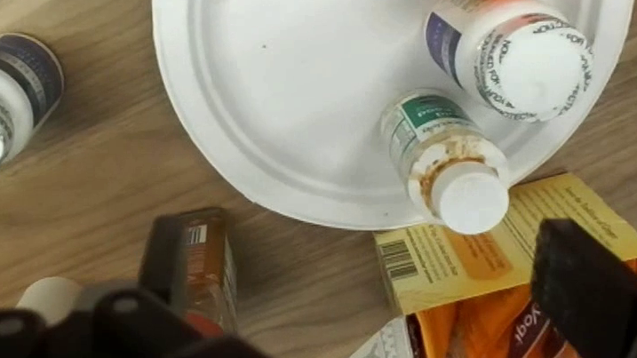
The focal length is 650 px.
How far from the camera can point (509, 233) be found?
333 millimetres

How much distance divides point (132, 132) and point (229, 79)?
0.061 metres

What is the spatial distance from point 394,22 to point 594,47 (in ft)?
0.307

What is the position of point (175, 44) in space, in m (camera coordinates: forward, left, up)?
(0.294, 0.066, 0.062)

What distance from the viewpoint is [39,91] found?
27.7 cm

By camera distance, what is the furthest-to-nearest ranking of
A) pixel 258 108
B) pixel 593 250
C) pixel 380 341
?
pixel 258 108
pixel 380 341
pixel 593 250

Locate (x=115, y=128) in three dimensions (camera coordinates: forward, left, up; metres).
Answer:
(0.332, 0.107, 0.027)

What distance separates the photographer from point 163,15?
0.941ft

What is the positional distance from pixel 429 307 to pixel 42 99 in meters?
0.197

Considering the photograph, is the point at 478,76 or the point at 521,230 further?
the point at 521,230

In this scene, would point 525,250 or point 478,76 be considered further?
point 525,250

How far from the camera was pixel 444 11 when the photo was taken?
29.8 centimetres

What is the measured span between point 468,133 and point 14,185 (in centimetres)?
23.6

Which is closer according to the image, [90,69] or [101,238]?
[90,69]

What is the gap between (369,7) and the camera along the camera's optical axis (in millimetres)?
318

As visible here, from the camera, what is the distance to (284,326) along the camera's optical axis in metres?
0.399

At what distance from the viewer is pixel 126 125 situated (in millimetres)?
332

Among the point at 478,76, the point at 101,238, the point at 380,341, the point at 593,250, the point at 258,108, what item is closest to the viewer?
the point at 593,250

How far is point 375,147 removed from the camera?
0.345 m

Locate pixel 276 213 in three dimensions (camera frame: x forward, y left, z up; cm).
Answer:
(36.4, 2.4, -1.9)

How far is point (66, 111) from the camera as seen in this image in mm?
325

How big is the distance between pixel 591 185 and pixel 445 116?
0.127 meters

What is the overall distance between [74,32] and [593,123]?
27.1 centimetres
